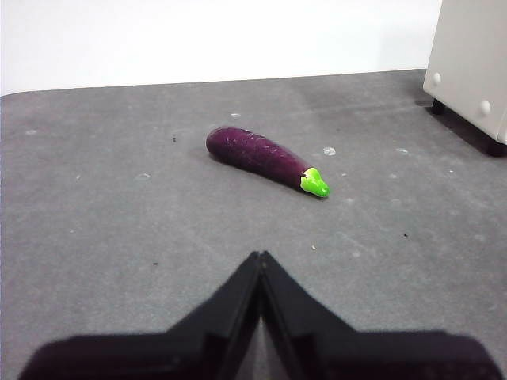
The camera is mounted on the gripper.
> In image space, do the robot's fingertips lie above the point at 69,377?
yes
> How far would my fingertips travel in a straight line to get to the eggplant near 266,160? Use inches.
10.7 in
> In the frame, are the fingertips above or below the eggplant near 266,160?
below
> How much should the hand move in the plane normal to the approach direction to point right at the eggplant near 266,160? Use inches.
0.3 in right, 1.3 in down
